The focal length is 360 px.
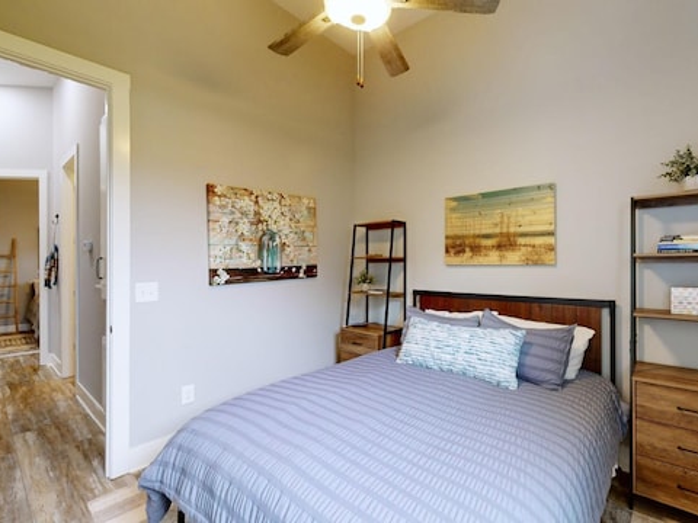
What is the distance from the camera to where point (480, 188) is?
9.30 feet

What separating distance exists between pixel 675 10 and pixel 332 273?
3093 millimetres

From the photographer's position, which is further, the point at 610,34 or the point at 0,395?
the point at 0,395

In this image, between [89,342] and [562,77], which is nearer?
[562,77]

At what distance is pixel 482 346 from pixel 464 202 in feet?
4.26

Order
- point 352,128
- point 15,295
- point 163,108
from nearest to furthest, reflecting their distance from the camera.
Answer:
point 163,108 < point 352,128 < point 15,295

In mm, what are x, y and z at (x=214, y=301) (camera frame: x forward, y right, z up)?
(2773, -967, -292)

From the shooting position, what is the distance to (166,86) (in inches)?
99.3

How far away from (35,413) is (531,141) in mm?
4582

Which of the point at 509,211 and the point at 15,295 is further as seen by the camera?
the point at 15,295

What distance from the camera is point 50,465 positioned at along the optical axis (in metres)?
2.50

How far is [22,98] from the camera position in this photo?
4.65m

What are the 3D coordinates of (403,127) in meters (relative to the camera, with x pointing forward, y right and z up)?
(3.39, 0.53, 1.27)

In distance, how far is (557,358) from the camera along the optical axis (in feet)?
6.41

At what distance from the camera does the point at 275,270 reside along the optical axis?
3.11 metres

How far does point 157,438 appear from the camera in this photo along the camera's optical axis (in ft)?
8.27

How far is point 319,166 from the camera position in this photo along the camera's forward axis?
3497 millimetres

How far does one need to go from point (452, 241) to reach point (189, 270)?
202cm

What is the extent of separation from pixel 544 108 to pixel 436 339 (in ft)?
5.97

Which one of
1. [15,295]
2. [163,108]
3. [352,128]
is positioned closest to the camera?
[163,108]

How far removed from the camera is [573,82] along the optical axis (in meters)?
2.36

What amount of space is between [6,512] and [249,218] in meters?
2.10

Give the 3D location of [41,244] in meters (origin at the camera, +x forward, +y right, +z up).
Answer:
(4.80, -3.70, 0.20)
